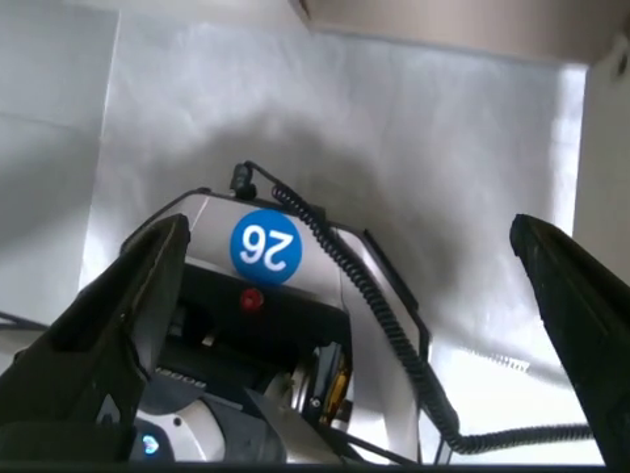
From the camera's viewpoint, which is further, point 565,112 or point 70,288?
point 70,288

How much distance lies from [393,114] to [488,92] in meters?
0.152

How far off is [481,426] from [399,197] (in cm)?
42.8

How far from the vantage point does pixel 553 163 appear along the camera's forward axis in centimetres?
66.2

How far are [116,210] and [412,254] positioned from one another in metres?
0.591

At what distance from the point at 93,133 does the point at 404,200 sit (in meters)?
0.623

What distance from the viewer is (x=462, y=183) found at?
2.298 ft

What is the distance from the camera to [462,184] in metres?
0.701

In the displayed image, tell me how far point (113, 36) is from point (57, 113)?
0.185 m

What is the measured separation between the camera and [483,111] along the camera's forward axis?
675 millimetres

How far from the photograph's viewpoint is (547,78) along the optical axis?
0.646 m

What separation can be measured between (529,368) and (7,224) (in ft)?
3.046

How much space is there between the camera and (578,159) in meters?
0.648

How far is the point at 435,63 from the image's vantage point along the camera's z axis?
68.4 cm

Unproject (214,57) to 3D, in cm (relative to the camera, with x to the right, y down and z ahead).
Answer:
(-18.2, -32.6, 78.1)

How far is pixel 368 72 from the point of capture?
71.1 centimetres

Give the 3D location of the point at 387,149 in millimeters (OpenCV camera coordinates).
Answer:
(122, -147, 722)

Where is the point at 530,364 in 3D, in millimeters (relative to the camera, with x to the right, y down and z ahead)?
(362, 215, 713)

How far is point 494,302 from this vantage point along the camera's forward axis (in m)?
0.712
